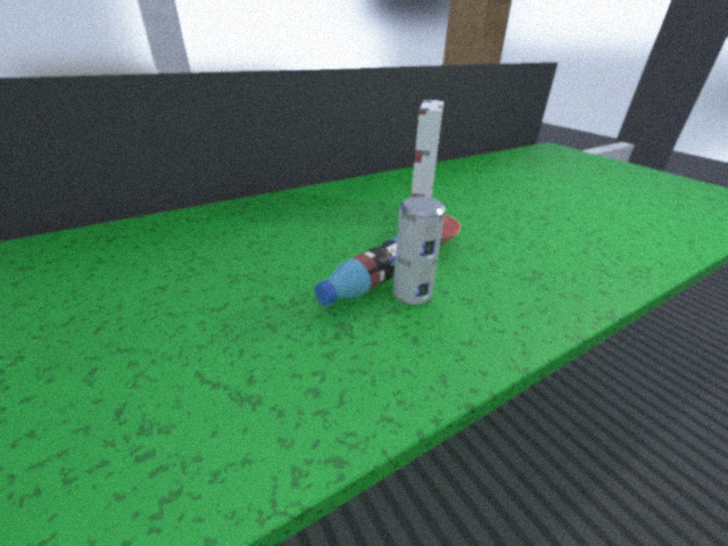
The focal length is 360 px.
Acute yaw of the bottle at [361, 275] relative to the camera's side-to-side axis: 45 deg
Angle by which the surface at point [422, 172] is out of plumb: 0 deg
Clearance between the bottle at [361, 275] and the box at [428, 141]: 129 mm
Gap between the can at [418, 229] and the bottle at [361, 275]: 7 mm
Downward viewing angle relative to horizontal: 34 deg
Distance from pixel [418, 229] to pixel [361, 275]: 98 mm
